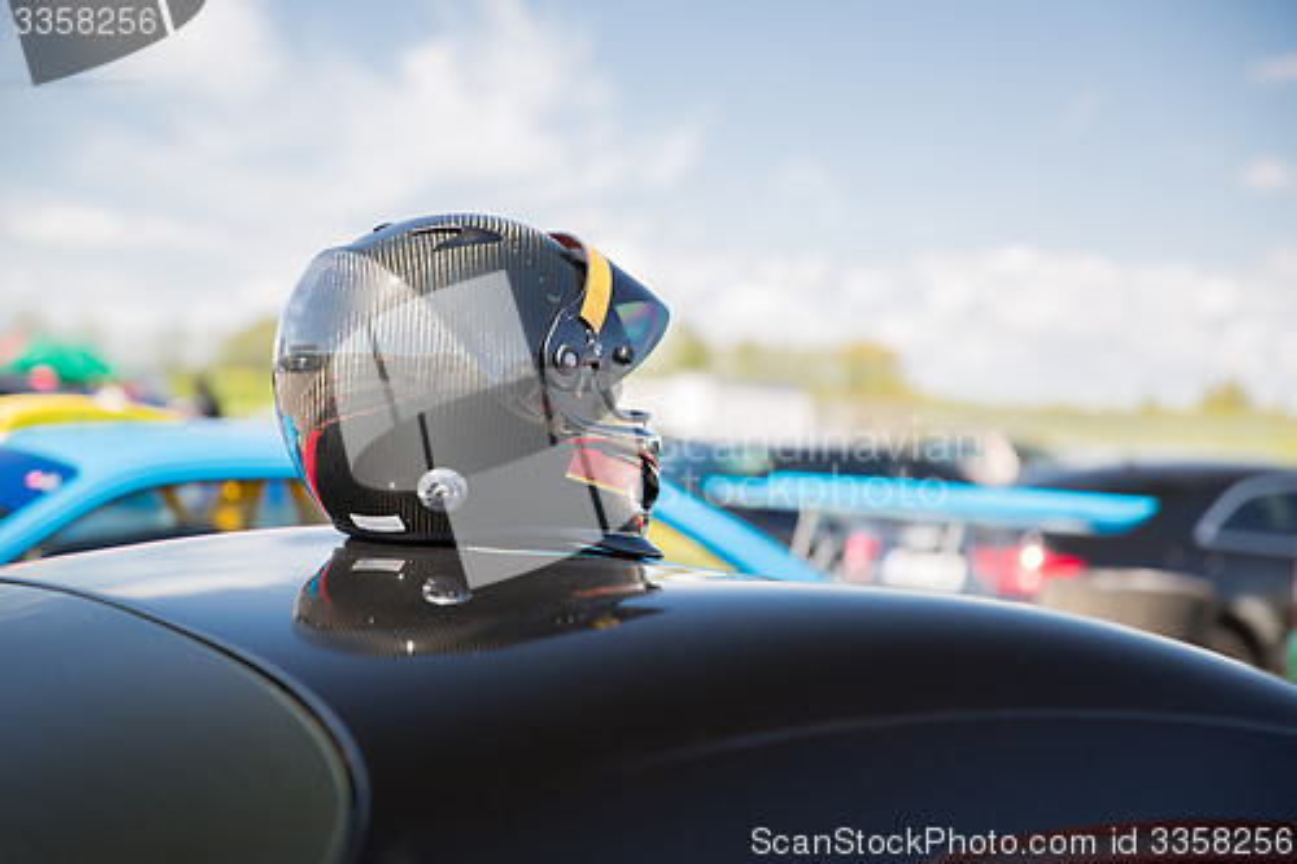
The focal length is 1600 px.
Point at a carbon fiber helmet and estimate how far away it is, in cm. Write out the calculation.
Location: (473, 387)
Endpoints: (281, 325), (654, 450)
Apparent size = sqrt((654 - 281)^2 + (450 - 325)^2) = 393 px
True size ≈ 33.2 cm
Depth = focal length * true size / apparent size = 1600 * 33.2 / 393 = 135.2 cm
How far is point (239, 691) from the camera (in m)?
0.979
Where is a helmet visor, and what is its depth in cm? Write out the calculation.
Location: (603, 325)
Endpoints: (579, 393), (618, 268)
Apparent size = sqrt((618 - 579)^2 + (393 - 268)^2) = 131 px
True size ≈ 11.6 cm
Depth = focal length * true size / apparent size = 1600 * 11.6 / 131 = 141.7 cm
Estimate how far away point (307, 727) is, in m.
0.950
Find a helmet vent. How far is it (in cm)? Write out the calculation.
Location: (460, 237)
Endpoints: (411, 232), (501, 237)
Apparent size = sqrt((501 - 411)^2 + (237 - 232)^2) = 90 px
True size ≈ 7.8 cm
Depth = focal length * true size / apparent size = 1600 * 7.8 / 90 = 138.7 cm
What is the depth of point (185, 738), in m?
0.945
